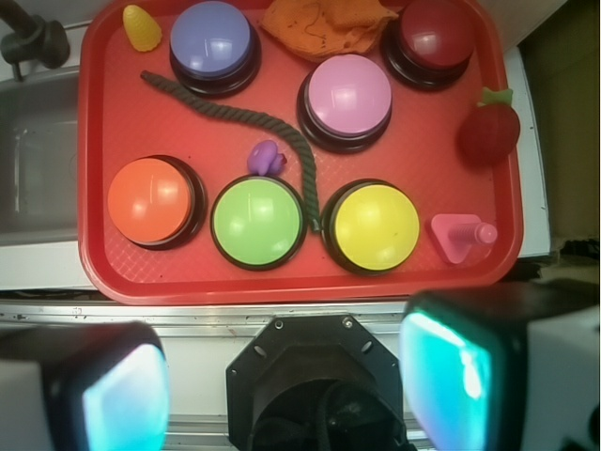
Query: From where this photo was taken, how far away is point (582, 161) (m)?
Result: 0.268 m
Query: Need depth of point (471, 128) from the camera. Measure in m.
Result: 0.272 m
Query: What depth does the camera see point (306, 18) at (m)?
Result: 0.279 m
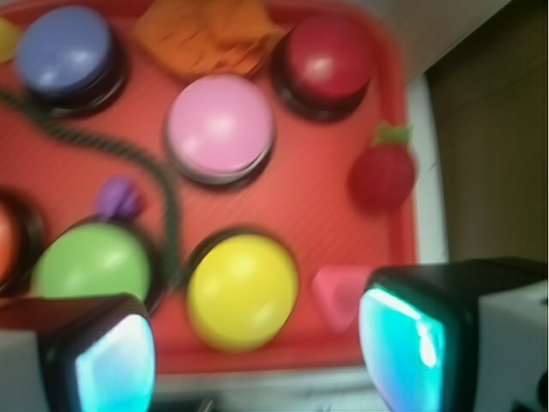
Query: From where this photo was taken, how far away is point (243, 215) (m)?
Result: 0.230 m
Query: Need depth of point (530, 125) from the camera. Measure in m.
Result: 0.195 m
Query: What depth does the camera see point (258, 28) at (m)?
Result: 0.212 m
